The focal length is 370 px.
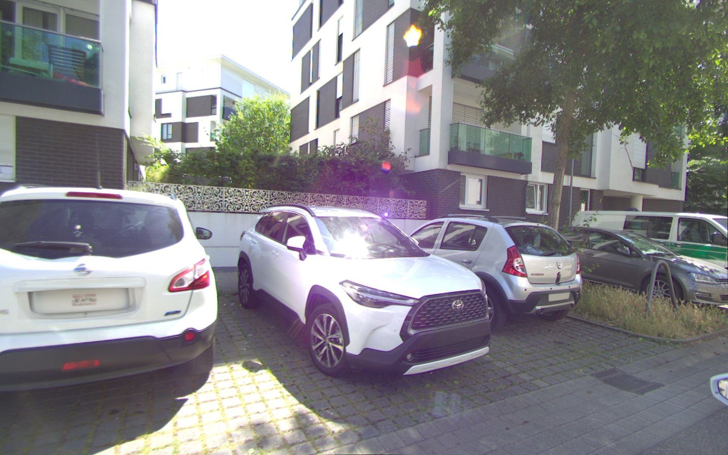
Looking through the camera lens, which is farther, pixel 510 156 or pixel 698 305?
pixel 510 156

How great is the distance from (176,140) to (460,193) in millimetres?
40585

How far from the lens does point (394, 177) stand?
12.5 m

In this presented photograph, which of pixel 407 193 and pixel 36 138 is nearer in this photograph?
pixel 36 138

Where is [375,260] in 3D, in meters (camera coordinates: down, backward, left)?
(0.30, -3.88, -0.09)

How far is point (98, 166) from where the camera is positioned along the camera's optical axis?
8.09 meters

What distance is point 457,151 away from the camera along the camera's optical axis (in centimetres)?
1260

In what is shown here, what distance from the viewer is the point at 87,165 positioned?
8.00m

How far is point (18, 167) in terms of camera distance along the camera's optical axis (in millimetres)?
7467

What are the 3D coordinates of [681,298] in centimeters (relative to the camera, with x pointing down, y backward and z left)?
(125, -708, -596)

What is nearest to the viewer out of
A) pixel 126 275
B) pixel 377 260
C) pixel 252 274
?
pixel 126 275

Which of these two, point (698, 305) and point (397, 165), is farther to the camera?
point (397, 165)

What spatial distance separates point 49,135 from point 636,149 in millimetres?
22565

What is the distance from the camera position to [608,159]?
17.0 m

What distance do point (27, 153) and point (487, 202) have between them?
1318cm

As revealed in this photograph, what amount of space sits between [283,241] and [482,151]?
1054 centimetres

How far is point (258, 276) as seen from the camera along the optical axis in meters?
5.25

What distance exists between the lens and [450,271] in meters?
3.81

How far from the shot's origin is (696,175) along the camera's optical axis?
73.7 ft

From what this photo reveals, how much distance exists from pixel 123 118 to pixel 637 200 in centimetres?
2266

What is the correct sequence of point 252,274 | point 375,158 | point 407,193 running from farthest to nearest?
point 407,193 > point 375,158 > point 252,274

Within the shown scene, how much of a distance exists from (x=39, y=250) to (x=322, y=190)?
8.93 m

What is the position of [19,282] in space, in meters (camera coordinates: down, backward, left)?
(0.31, -2.30, 2.14)
